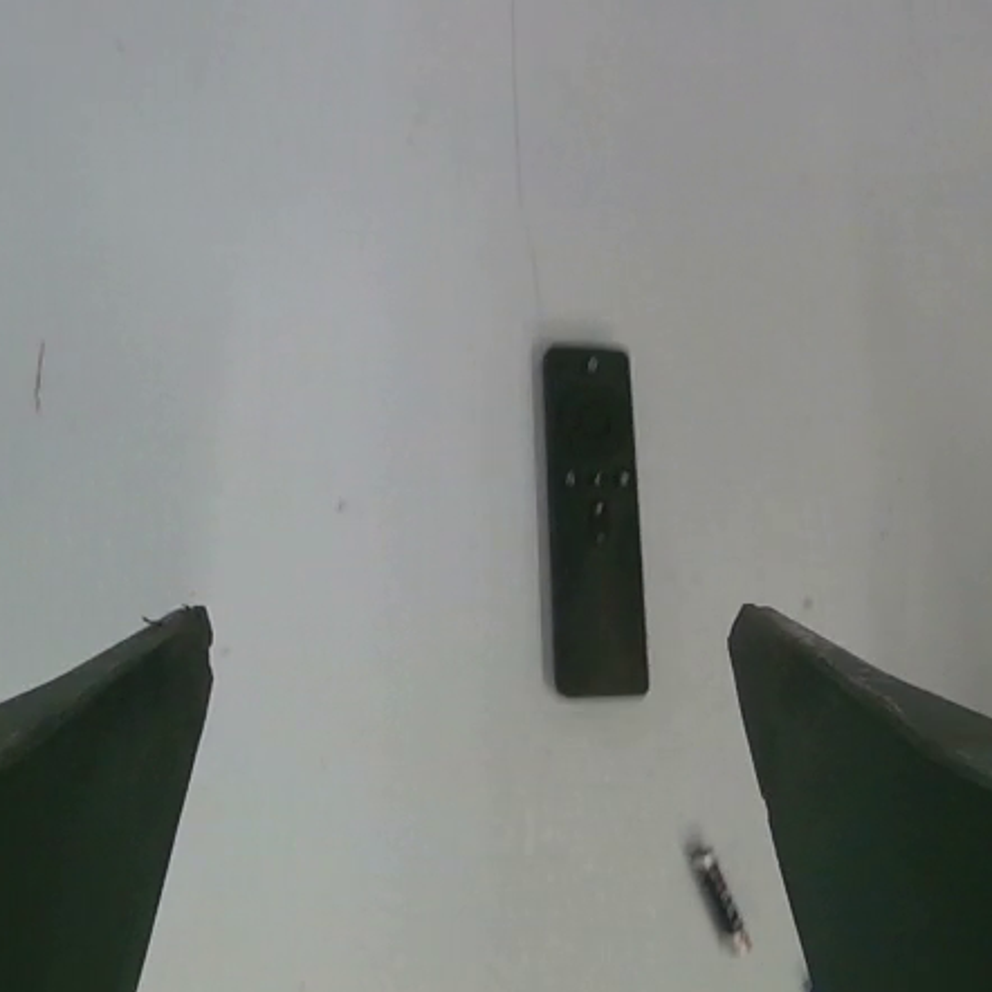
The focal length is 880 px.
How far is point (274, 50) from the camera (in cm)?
37.7
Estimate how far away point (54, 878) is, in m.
0.093
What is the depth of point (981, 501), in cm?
44.8
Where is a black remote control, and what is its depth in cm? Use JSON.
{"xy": [593, 512], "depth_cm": 36.8}
